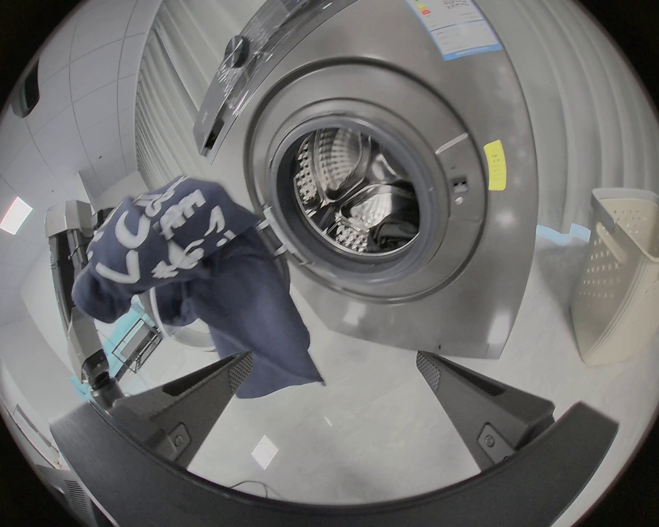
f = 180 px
<question>More than 240 mm between the camera and pixel column 310, row 233?</question>
<answer>Yes</answer>
<question>Estimate how far pixel column 331, row 110 lies from pixel column 310, row 233 in the physical scene. Tell me briefly.</question>
<answer>Taking depth into account, pixel column 310, row 233 and pixel column 331, row 110 are 289 mm apart.</answer>
<question>If you measured straight from pixel column 358, row 115 to pixel column 278, row 216 with a ruler, what would you get? Tell me briefly.</question>
<answer>Between pixel column 358, row 115 and pixel column 278, row 216, the distance is 270 mm.</answer>
<question>Guess how far pixel column 242, row 239 is from the lens. Tell me briefly.</question>
<answer>In camera coordinates, pixel column 242, row 239 has a depth of 200 mm.</answer>
<question>Is pixel column 278, row 216 less than 280 mm from the camera?</question>
<answer>No</answer>
<question>How far away does pixel column 451, row 297 sit from the point where this was shot? Tell me briefly.</question>
<answer>Relative to the camera, pixel column 451, row 297 sits at a depth of 276 mm.</answer>
<question>Report the depth value at pixel column 415, row 399. Tell me briefly.</question>
<answer>From the lens, pixel column 415, row 399 is about 364 mm away.</answer>
